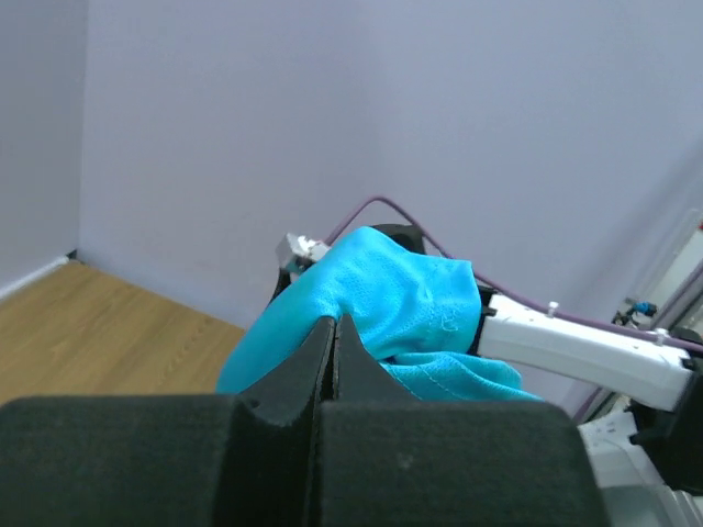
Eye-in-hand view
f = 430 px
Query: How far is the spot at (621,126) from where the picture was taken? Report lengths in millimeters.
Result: Roughly 619 mm.
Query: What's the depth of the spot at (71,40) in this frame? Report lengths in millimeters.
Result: Around 656 mm.
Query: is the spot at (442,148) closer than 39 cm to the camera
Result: No
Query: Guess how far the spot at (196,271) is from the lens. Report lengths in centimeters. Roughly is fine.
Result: That's 85 cm.
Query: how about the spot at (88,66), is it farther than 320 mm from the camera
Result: Yes
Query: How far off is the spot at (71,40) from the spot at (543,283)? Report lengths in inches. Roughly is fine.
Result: The distance is about 34 in.
